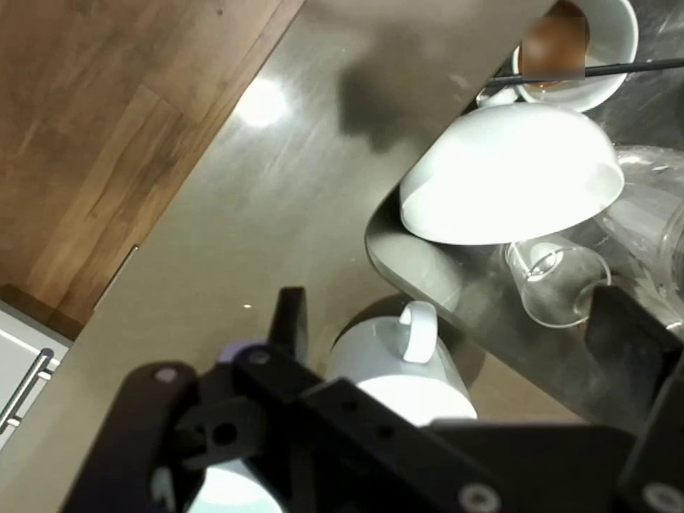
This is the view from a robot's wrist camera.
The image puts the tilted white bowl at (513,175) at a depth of 0.38 metres.
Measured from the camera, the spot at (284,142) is 0.28 metres away.
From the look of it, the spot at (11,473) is 0.39 metres from the camera.
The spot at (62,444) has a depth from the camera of 0.38 metres.
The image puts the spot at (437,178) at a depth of 0.35 metres.
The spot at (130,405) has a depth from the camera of 0.10 metres.
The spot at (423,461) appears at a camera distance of 0.08 metres.
